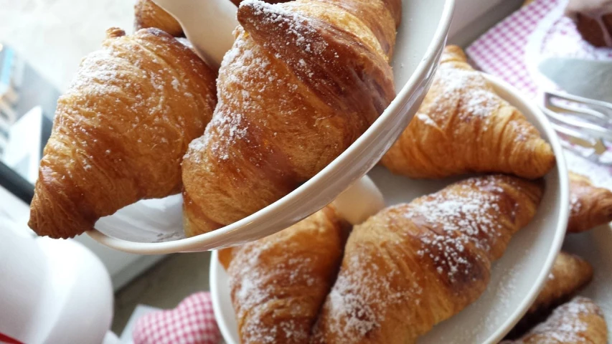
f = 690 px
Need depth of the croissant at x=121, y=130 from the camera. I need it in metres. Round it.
0.33 metres

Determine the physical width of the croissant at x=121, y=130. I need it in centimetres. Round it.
7 centimetres

